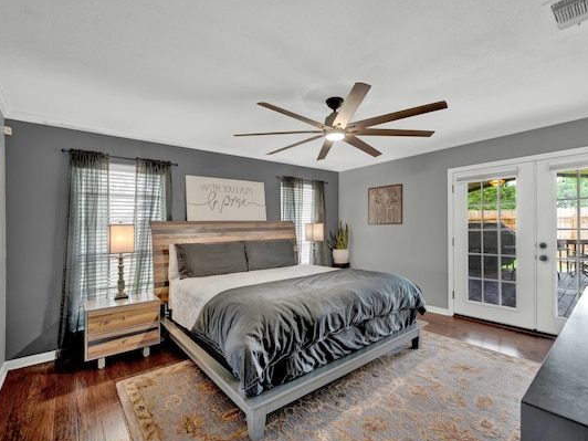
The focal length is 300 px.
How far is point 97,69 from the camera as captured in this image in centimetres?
228

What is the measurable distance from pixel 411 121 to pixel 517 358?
2.69 m

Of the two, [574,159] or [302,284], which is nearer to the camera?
[302,284]

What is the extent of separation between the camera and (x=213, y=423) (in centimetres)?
206

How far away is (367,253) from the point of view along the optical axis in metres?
5.52

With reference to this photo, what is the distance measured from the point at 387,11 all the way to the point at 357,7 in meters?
0.18

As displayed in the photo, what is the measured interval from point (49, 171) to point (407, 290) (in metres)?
3.97

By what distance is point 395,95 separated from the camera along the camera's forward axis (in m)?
2.71

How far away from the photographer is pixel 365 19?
1764 mm

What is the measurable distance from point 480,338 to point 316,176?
3.62m

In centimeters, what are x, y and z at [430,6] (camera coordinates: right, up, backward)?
(75, 118, -167)

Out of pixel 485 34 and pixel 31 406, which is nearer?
pixel 485 34

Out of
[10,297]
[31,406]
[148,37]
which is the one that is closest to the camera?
[148,37]

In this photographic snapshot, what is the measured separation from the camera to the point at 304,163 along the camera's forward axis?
5.43 m

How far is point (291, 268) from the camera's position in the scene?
13.7 ft

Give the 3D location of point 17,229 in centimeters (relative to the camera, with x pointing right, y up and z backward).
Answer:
(-278, -9, -300)

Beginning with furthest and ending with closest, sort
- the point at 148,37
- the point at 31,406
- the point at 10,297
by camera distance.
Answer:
the point at 10,297 → the point at 31,406 → the point at 148,37

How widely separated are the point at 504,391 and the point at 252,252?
299cm

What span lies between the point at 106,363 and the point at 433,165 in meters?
4.86

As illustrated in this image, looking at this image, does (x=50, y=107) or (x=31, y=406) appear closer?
(x=31, y=406)

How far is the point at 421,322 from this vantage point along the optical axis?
10.8 ft

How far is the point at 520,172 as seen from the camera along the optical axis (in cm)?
376

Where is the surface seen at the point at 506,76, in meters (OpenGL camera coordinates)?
(1.72, 1.16, -2.45)
